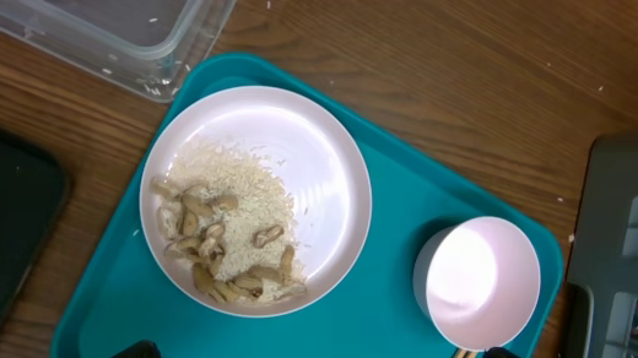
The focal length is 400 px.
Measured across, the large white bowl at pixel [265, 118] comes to 18.6 centimeters.
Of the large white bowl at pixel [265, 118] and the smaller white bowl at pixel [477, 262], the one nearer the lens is the large white bowl.
